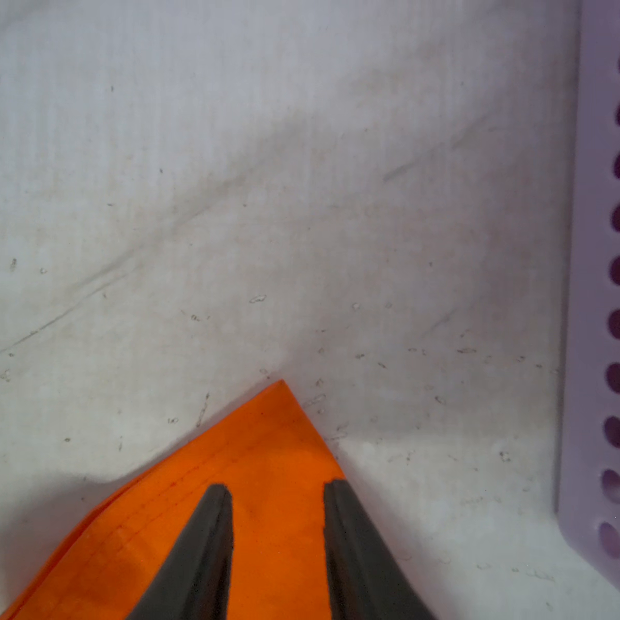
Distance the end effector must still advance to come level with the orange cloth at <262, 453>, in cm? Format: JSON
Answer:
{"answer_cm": 2.5}
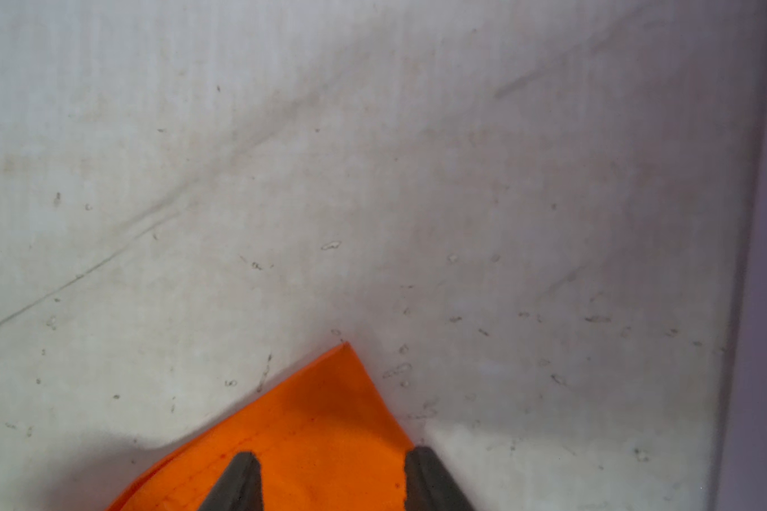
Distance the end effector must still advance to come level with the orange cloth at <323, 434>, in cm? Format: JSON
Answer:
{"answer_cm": 1.7}
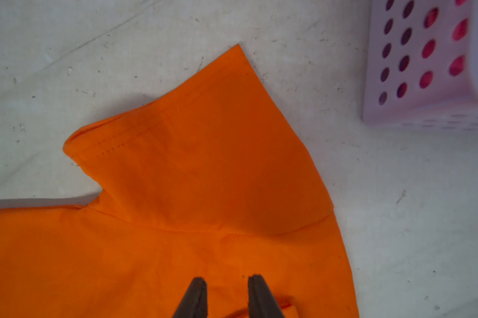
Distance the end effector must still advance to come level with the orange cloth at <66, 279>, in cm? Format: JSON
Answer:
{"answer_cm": 4.0}
